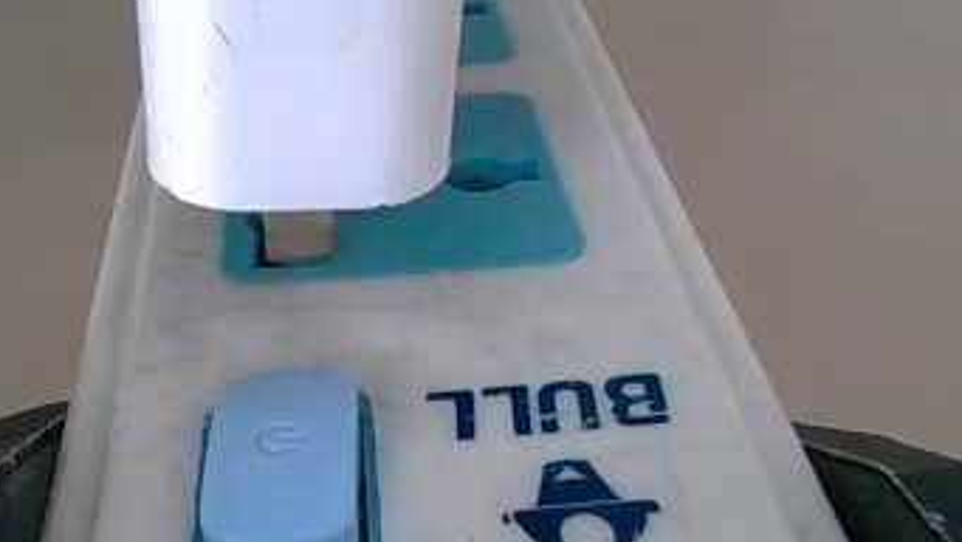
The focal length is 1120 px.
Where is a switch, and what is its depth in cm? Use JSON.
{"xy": [277, 509], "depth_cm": 7.2}
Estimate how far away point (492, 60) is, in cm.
12.5
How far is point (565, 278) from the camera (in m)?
0.094
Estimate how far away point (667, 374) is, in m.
0.085
